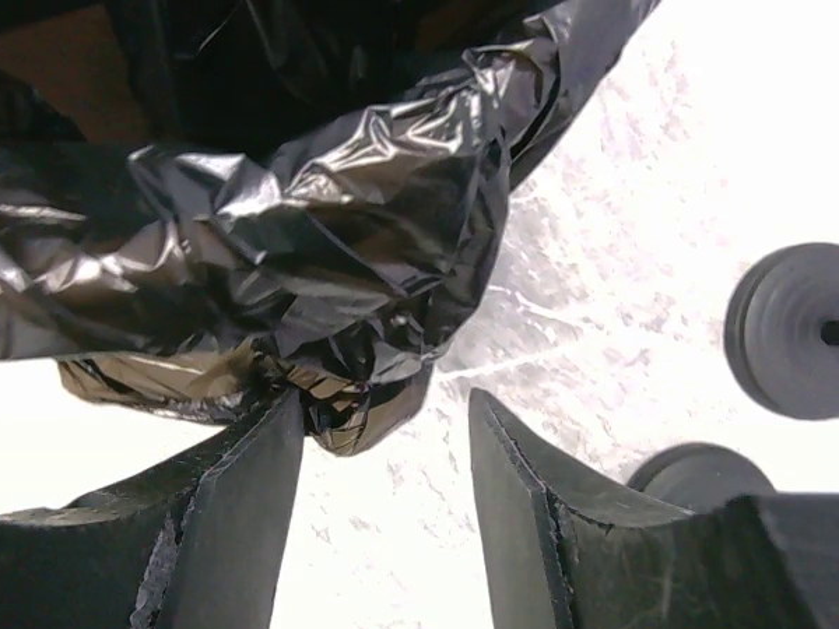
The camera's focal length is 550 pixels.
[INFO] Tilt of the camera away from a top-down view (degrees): 7
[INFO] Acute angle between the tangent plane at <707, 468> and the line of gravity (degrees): 79
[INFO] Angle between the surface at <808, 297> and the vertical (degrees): 83
